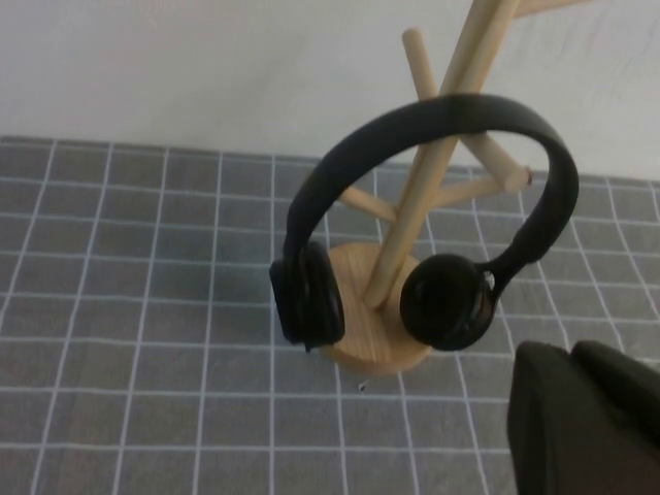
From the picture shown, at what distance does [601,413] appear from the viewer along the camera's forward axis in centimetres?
8.3

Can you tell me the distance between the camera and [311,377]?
17.95 inches

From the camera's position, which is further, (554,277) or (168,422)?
(554,277)

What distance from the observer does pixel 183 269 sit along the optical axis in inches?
19.75

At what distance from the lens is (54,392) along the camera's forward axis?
42.0 cm

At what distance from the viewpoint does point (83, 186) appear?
542mm

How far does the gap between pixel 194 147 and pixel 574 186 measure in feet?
1.168

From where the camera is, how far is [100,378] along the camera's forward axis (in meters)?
0.431

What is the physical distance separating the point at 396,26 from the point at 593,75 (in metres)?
0.188

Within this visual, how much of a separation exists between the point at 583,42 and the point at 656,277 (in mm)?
222

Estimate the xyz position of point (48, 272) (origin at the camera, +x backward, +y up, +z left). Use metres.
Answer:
(-0.481, -0.013, 0.209)

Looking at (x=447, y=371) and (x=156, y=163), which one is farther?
(x=156, y=163)

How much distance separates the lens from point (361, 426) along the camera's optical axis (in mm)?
438

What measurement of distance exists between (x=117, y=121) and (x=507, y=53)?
13.55 inches

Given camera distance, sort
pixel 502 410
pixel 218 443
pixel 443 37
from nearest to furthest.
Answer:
pixel 218 443, pixel 502 410, pixel 443 37

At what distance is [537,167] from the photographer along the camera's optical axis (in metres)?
0.643

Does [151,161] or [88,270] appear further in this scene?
[151,161]

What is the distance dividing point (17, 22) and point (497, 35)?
14.56 inches

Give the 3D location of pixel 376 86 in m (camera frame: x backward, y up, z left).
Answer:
(-0.543, 0.147, -0.047)

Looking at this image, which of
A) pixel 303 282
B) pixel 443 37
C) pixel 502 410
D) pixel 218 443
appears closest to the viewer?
pixel 303 282

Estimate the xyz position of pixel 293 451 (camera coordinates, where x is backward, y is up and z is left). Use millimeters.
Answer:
(-419, -131, 20)

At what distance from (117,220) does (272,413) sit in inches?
8.45

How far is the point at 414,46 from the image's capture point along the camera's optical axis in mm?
383
